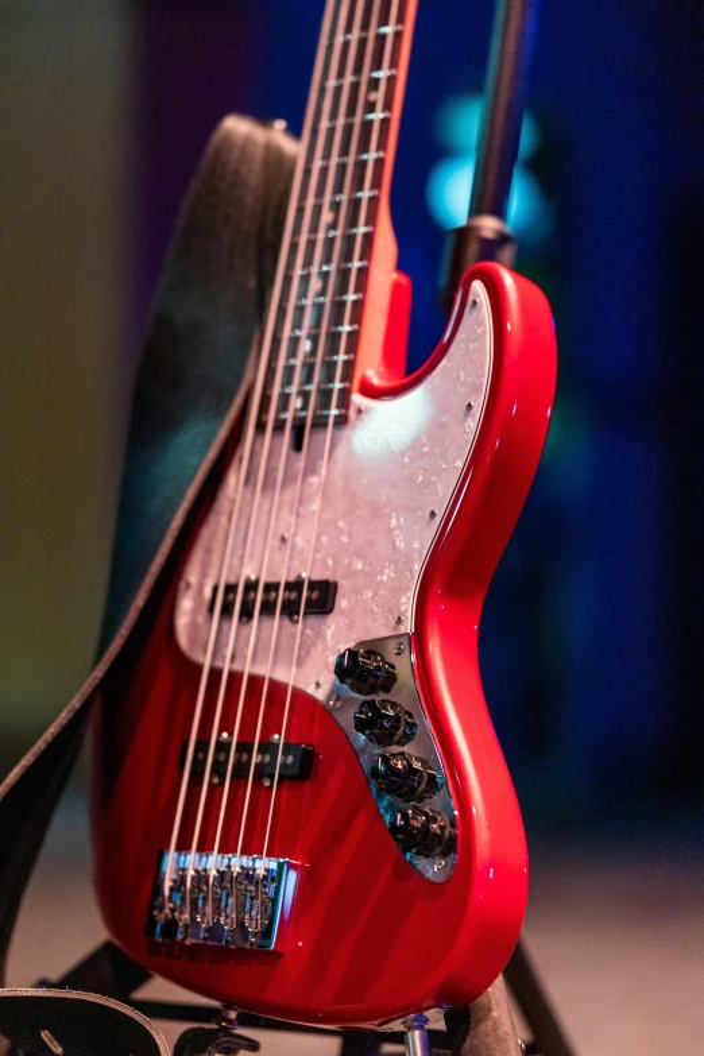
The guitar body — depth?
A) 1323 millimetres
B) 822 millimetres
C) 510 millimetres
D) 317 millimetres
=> B)
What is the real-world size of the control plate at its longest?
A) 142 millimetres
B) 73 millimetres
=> A)
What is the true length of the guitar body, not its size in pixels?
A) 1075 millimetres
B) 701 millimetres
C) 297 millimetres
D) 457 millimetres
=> D)
